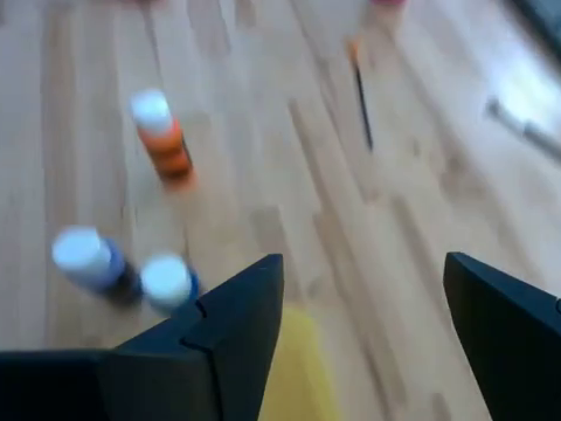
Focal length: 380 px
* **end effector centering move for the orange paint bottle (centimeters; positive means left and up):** (15, 1)
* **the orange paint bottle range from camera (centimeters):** 30
